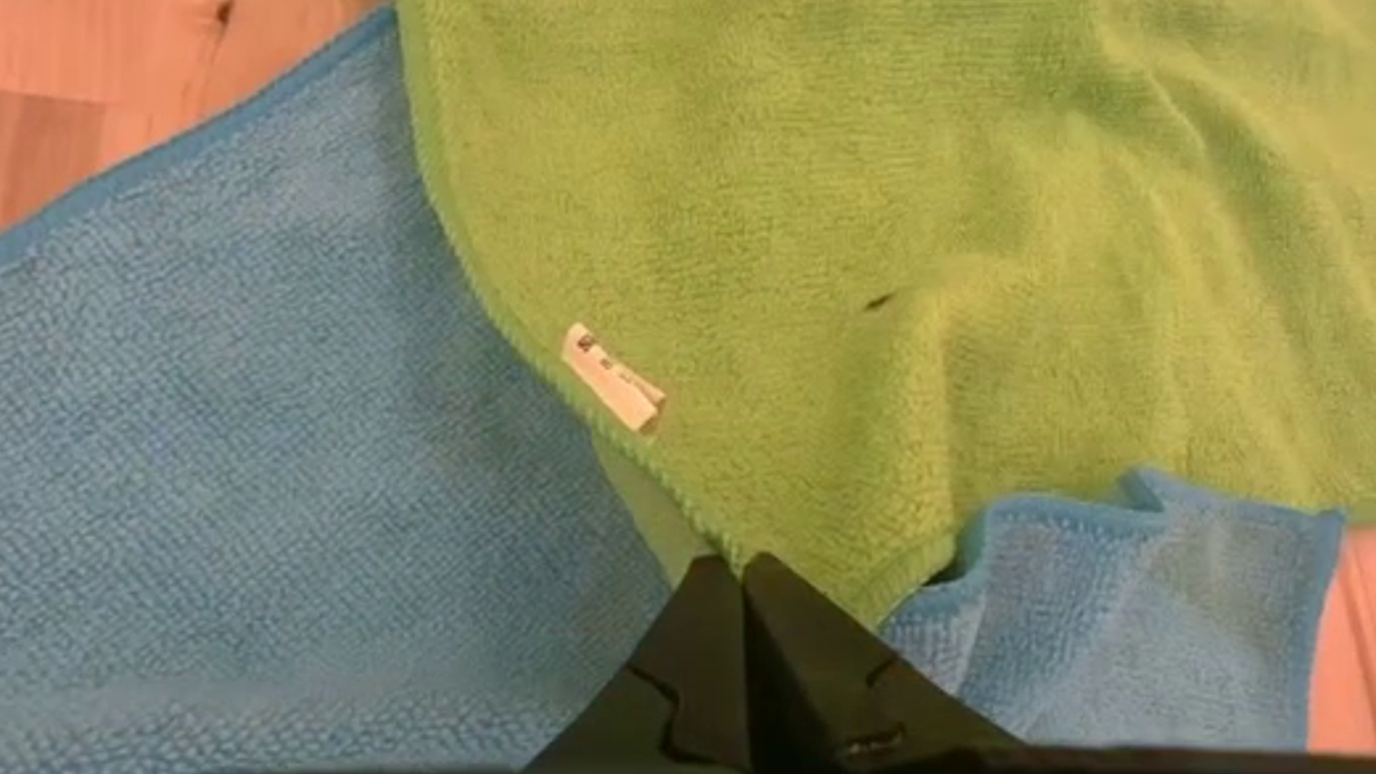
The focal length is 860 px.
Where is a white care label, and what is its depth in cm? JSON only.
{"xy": [629, 397], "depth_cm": 17.2}
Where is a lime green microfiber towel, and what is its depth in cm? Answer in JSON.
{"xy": [1007, 225], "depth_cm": 21.1}
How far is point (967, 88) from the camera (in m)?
0.221
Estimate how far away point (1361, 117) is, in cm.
27.1
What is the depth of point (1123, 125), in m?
0.234
